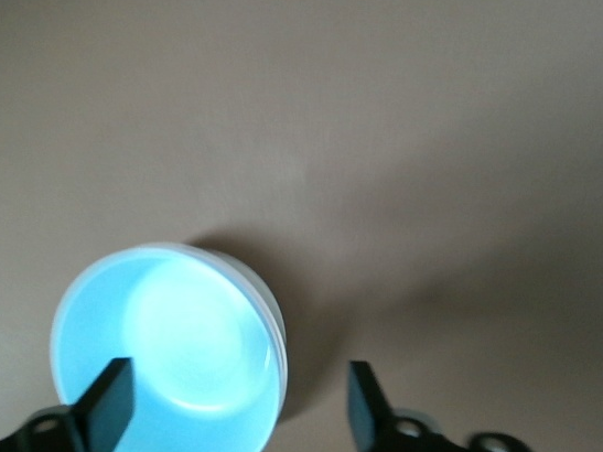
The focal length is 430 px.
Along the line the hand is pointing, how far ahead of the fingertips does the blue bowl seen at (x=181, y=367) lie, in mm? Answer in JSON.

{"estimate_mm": 85}

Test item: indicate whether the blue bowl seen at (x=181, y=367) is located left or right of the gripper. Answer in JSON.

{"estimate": "left"}

